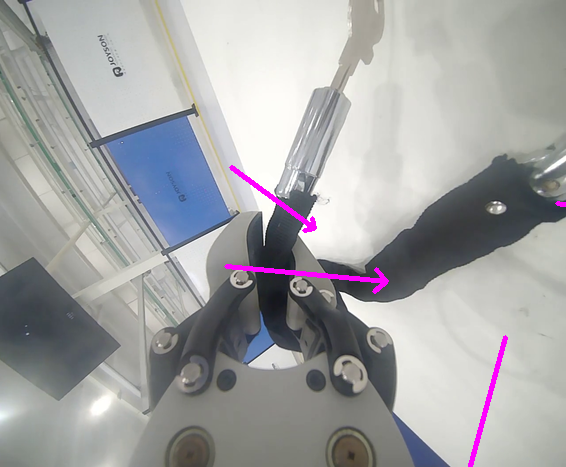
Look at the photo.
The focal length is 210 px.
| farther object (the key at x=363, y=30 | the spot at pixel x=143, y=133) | the spot at pixel x=143, y=133 |
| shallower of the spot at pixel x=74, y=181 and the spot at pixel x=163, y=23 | the spot at pixel x=163, y=23 |
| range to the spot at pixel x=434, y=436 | 10 inches |
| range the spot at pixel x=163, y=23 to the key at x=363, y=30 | 122 inches |
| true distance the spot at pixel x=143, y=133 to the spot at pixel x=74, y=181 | 157 inches |
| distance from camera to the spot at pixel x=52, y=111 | 164 inches |
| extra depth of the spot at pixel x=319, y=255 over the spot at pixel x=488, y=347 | 6 inches |
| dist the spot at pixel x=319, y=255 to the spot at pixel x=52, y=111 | 268 inches |
